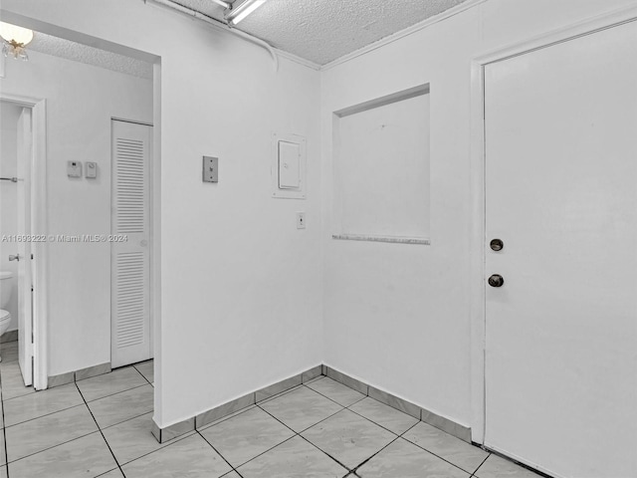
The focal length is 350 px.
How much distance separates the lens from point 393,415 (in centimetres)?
215

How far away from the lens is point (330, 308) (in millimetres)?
2676

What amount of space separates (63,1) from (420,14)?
5.77 ft

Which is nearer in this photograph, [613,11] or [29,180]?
[613,11]

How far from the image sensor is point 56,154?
2.52 metres

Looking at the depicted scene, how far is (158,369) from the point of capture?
189 centimetres

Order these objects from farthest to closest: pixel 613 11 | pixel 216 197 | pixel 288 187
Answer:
pixel 288 187
pixel 216 197
pixel 613 11

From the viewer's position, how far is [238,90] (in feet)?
7.16

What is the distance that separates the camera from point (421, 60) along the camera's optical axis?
6.73ft

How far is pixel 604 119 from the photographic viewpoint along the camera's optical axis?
145cm

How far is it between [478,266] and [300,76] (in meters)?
1.80

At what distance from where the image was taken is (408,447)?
1.84 metres

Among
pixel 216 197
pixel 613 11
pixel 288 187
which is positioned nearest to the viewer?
pixel 613 11

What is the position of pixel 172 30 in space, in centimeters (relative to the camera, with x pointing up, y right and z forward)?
(111, -78, 187)

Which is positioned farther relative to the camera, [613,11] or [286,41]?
[286,41]

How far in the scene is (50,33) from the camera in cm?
161

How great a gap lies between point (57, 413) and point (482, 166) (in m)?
2.88

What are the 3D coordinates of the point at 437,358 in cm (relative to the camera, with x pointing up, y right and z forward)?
(-69, 69, 202)

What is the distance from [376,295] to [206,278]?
1101mm

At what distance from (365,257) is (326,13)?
4.87 feet

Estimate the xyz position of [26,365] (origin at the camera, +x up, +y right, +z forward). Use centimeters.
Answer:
(-92, -213, 254)

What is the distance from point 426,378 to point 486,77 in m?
1.70
